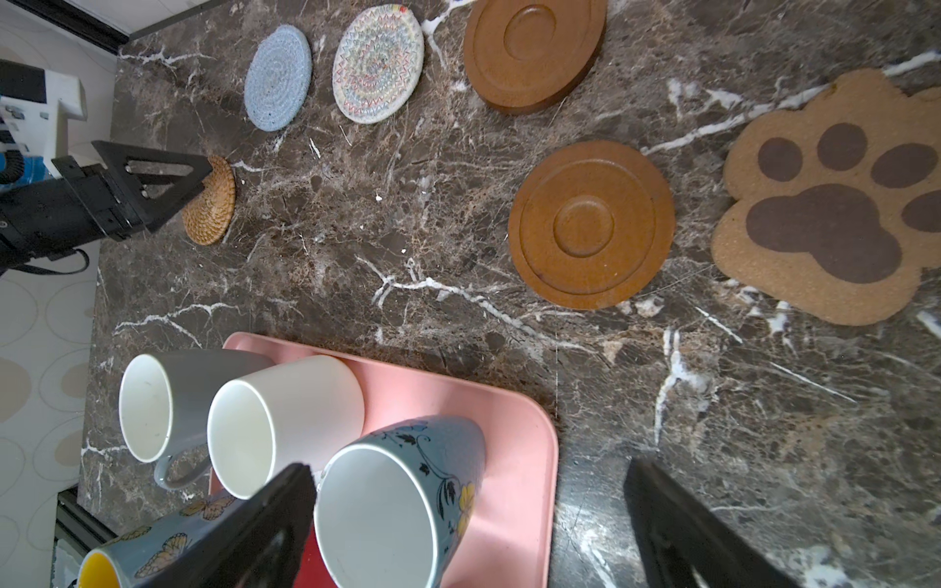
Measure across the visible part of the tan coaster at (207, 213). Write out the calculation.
Actual size ~ 10.5 cm
Edges: (194, 241), (230, 166)
Apparent size = sqrt((230 - 194)**2 + (241 - 166)**2) = 83 px
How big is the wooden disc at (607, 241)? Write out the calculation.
Actual size ~ 10.8 cm
Edges: (534, 168), (648, 282)
Apparent size = sqrt((648 - 534)**2 + (282 - 168)**2) = 161 px
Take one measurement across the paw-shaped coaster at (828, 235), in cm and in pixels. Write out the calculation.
Actual size ~ 11.9 cm
Edges: (826, 91), (826, 320)
Apparent size = 320 - 91 = 229 px
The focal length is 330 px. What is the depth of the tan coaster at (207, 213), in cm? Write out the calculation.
Distance = focal length * actual size / apparent size = 330 * 10.5 / 83 = 41.7 cm
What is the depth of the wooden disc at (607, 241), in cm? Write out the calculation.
Distance = focal length * actual size / apparent size = 330 * 10.8 / 161 = 22.1 cm
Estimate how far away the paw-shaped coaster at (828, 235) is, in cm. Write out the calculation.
Distance = focal length * actual size / apparent size = 330 * 11.9 / 229 = 17.1 cm
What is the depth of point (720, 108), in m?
0.208
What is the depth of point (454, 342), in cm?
27.4
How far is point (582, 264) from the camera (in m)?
0.229
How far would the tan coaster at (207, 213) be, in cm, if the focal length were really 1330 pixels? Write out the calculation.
Distance = focal length * actual size / apparent size = 1330 * 10.5 / 83 = 168.3 cm
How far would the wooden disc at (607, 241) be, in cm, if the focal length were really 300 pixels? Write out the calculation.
Distance = focal length * actual size / apparent size = 300 * 10.8 / 161 = 20.1 cm
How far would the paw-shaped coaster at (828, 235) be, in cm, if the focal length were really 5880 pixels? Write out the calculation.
Distance = focal length * actual size / apparent size = 5880 * 11.9 / 229 = 305.6 cm
